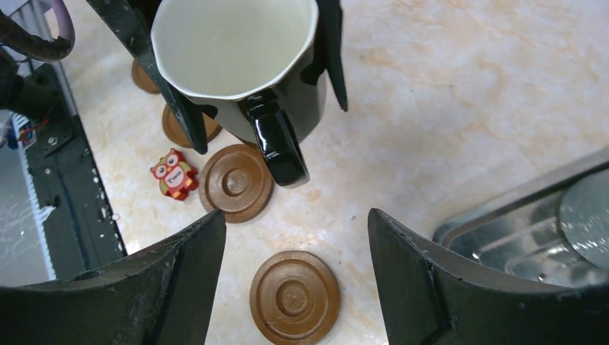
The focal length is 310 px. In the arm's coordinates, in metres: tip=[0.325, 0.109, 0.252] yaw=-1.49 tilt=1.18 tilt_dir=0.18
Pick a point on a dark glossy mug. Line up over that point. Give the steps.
Dark glossy mug: at (233, 44)
Spot straight below the gripper: (346, 248)
Error right in the image ≈ -0.025 m
Error up in the image ≈ 0.080 m
Image right, in the arm's axes = (cos(yaw), sin(yaw)) = (cos(-1.49), sin(-1.49)) = (0.081, -0.997)
Image up, in the arm's axes = (-sin(yaw), cos(yaw)) = (0.997, 0.081)
Move = error right × image right + error up × image up = -0.025 × (0.081, -0.997) + 0.080 × (0.997, 0.081) = (0.078, 0.031) m
Target = tip + move = (0.325, 0.109) + (0.078, 0.031) = (0.403, 0.140) m
Length of the move = √(0.078² + 0.031²) = 0.084 m
Lined up before moving (within 0.02 m)? 0.084 ≥ 0.02, so no
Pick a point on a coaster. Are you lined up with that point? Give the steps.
Coaster: at (294, 294)
Spot straight below the gripper: (346, 248)
Error right in the image ≈ -0.062 m
Error up in the image ≈ -0.052 m
Image right, in the arm's axes = (cos(yaw), sin(yaw)) = (cos(-1.49), sin(-1.49)) = (0.081, -0.997)
Image up, in the arm's axes = (-sin(yaw), cos(yaw)) = (0.997, 0.081)
Move = error right × image right + error up × image up = -0.062 × (0.081, -0.997) + (-0.052) × (0.997, 0.081) = (-0.057, 0.058) m
Target = tip + move = (0.325, 0.109) + (-0.057, 0.058) = (0.268, 0.167) m
Length of the move = √((-0.057)² + 0.058²) = 0.081 m
Lined up (within 0.02 m)? 0.081 ≥ 0.02, so no
